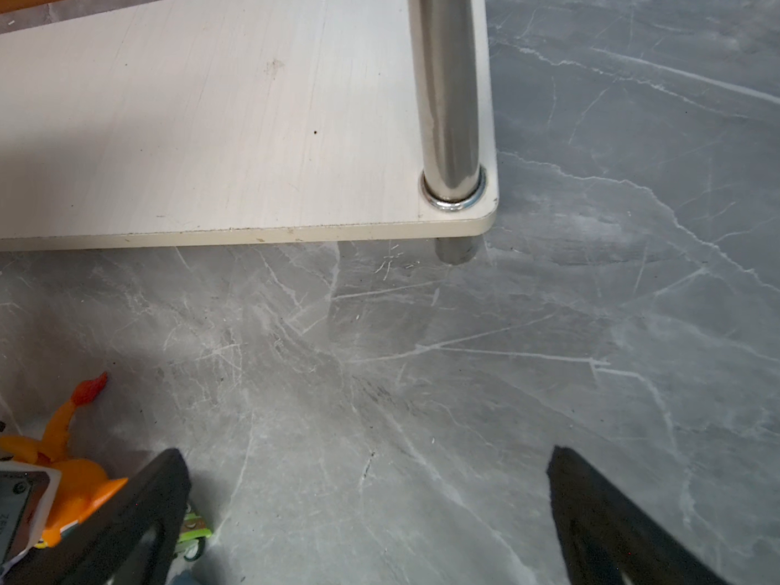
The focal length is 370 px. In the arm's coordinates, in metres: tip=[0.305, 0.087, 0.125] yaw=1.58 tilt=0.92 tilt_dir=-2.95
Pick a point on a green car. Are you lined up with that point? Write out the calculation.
Green car: at (195, 534)
Where the gripper would land if lowered straight down: (417, 457)
Error right in the picture ≈ -0.115 m
Error up in the picture ≈ -0.036 m
Picture right, in the arm's axes = (cos(yaw), sin(yaw)) = (cos(1.58), sin(1.58)) = (-0.009, 1.000)
Picture up, in the arm's axes = (-sin(yaw), cos(yaw)) = (-1.000, -0.009)
Move = error right × picture right + error up × picture up = -0.115 × (-0.009, 1.000) + (-0.036) × (-1.000, -0.009) = (0.037, -0.115) m
Goal = tip + move = (0.305, 0.087) + (0.037, -0.115) = (0.342, -0.028) m
Distance to move = √(0.037² + (-0.115)²) = 0.121 m
Lined up (within 0.02 m)? 0.121 ≥ 0.02, so no
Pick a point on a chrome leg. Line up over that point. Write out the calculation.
Chrome leg: at (445, 77)
Where the gripper would land if lowered straight down: (417, 457)
Error right in the picture ≈ 0.027 m
Error up in the picture ≈ 0.101 m
Picture right, in the arm's axes = (cos(yaw), sin(yaw)) = (cos(1.58), sin(1.58)) = (-0.009, 1.000)
Picture up, in the arm's axes = (-sin(yaw), cos(yaw)) = (-1.000, -0.009)
Move = error right × picture right + error up × picture up = 0.027 × (-0.009, 1.000) + 0.101 × (-1.000, -0.009) = (-0.101, 0.026) m
Goal = tip + move = (0.305, 0.087) + (-0.101, 0.026) = (0.204, 0.113) m
Distance to move = √((-0.101)² + 0.026²) = 0.104 m
Lined up already (within 0.02 m)? 0.104 ≥ 0.02, so no
